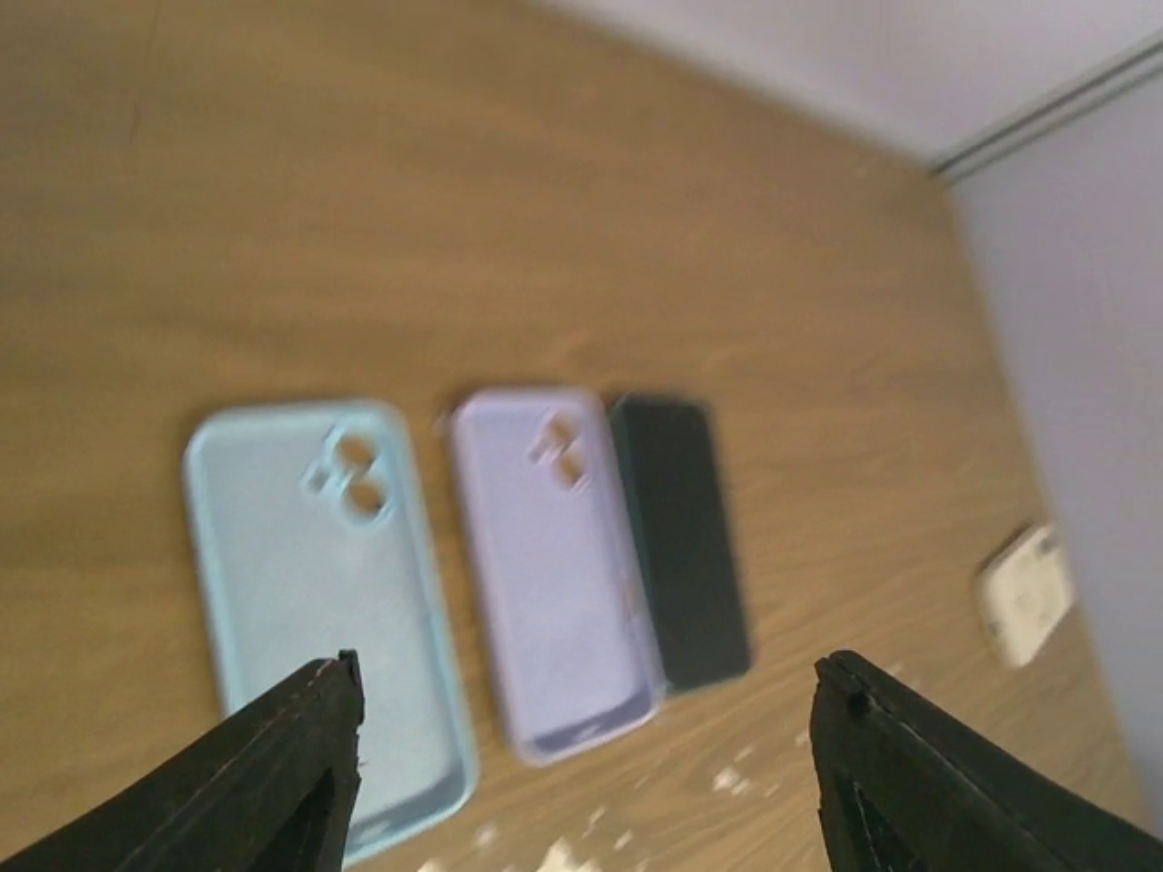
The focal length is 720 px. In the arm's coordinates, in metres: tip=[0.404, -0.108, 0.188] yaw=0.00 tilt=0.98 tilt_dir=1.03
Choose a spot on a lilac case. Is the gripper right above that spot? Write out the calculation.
Lilac case: at (558, 585)
Spot straight below the gripper: (252, 702)
Gap right in the image ≈ 0.119 m
Gap up in the image ≈ 0.047 m
Image right, in the arm's axes = (cos(yaw), sin(yaw)) = (cos(0.00), sin(0.00)) = (1.000, 0.000)
Image up, in the arm's axes = (-sin(yaw), cos(yaw)) = (0.000, 1.000)
Move = gap right × image right + gap up × image up = 0.119 × (1.000, 0.000) + 0.047 × (0.000, 1.000) = (0.119, 0.047) m
New position = tip + move = (0.404, -0.108) + (0.119, 0.047) = (0.523, -0.061) m
Length of the move = √(0.119² + 0.047²) = 0.128 m
Lined up (within 0.02 m)? 0.128 ≥ 0.02, so no
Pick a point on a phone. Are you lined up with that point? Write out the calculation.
Phone: at (664, 440)
Spot straight below the gripper: (252, 702)
Gap right in the image ≈ 0.181 m
Gap up in the image ≈ 0.125 m
Image right, in the arm's axes = (cos(yaw), sin(yaw)) = (cos(0.00), sin(0.00)) = (1.000, 0.000)
Image up, in the arm's axes = (-sin(yaw), cos(yaw)) = (0.000, 1.000)
Move = gap right × image right + gap up × image up = 0.181 × (1.000, 0.000) + 0.125 × (0.000, 1.000) = (0.181, 0.125) m
New position = tip + move = (0.404, -0.108) + (0.181, 0.125) = (0.585, 0.017) m
Length of the move = √(0.181² + 0.125²) = 0.220 m
Lined up (within 0.02 m)? 0.220 ≥ 0.02, so no
